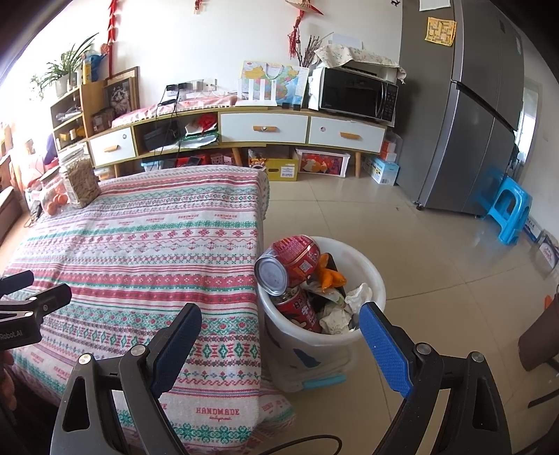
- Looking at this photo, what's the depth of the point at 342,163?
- about 123.2 centimeters
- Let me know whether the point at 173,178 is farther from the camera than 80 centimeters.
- nope
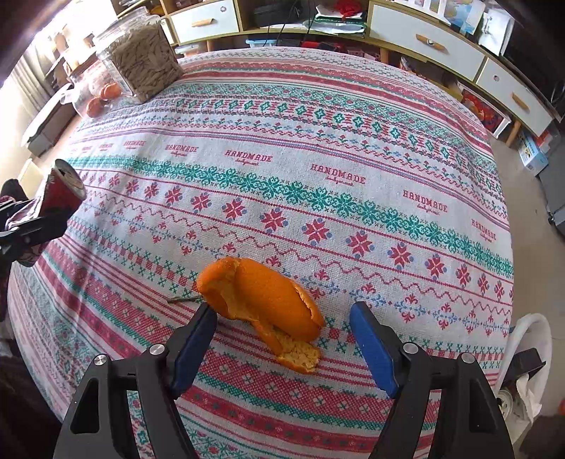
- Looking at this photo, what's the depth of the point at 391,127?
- about 15.9 centimeters
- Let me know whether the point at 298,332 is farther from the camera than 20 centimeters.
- nope
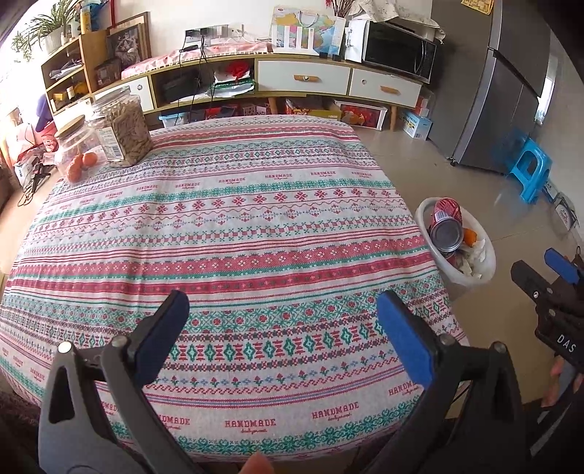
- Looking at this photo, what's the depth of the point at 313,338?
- about 18.3 centimeters
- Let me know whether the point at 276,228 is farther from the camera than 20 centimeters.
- yep
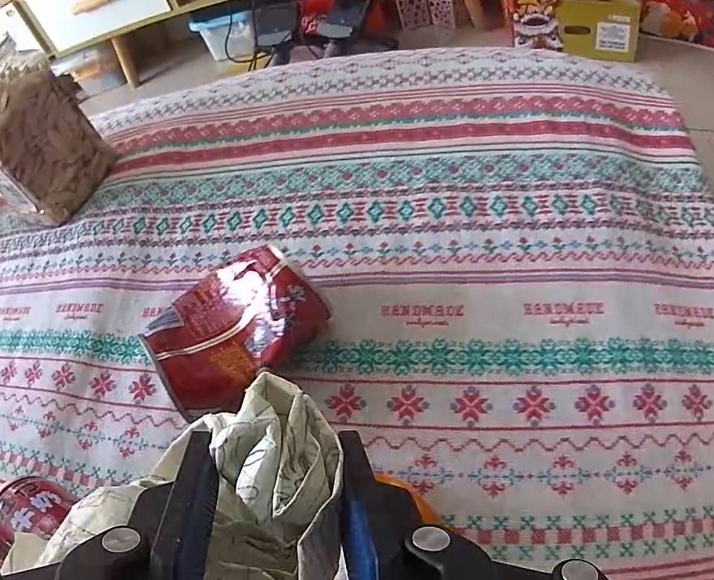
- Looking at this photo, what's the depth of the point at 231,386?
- about 20.4 centimeters
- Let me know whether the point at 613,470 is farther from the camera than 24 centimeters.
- nope
